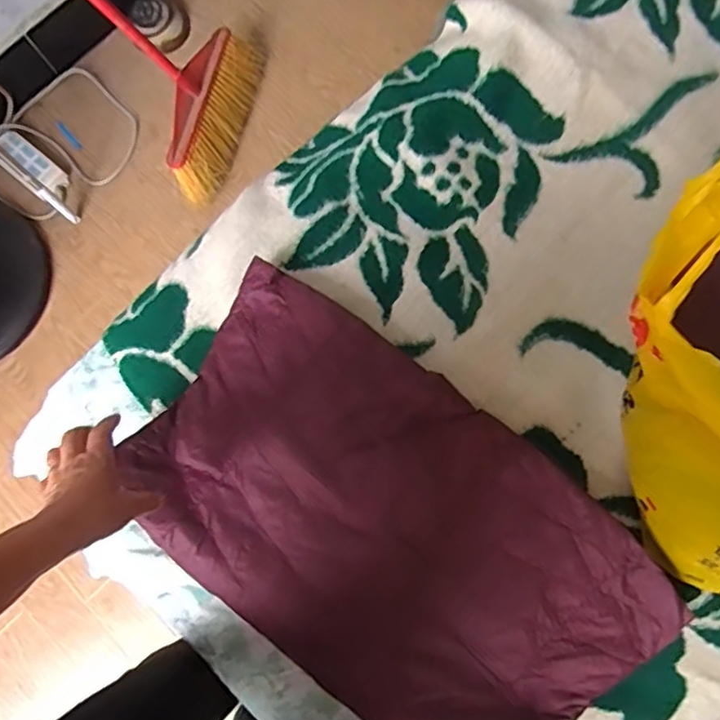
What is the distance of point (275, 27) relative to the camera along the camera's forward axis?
1420 mm

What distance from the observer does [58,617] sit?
1194 millimetres

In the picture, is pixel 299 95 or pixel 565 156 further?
pixel 299 95

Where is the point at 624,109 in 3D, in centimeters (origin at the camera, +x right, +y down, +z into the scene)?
(31.2, -29.2, 69.7)

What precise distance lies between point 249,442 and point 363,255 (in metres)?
0.244

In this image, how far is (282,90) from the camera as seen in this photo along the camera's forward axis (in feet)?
4.581

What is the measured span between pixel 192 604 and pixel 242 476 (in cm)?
16.1

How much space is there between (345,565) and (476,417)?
0.190 metres

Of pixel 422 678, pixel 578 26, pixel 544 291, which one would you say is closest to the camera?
pixel 422 678

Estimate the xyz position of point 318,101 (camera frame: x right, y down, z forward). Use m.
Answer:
(-0.089, -0.587, 1.407)

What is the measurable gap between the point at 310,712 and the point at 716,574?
0.426 m

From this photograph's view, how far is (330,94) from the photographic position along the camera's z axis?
1406 mm

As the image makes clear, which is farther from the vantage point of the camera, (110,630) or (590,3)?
(110,630)

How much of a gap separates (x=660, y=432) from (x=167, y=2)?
1438 mm

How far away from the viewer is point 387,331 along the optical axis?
670mm

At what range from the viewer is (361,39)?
54.67 inches

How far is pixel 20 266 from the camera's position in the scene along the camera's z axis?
133.2 cm

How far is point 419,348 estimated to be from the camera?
660 millimetres

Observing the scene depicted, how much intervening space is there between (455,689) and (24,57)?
149.7 cm

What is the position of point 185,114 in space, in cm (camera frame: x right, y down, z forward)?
(-34.5, -49.2, 126.2)

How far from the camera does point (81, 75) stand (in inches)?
57.64

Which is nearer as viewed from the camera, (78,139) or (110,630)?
(110,630)

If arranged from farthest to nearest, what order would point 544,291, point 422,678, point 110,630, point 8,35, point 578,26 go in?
point 8,35
point 110,630
point 578,26
point 544,291
point 422,678
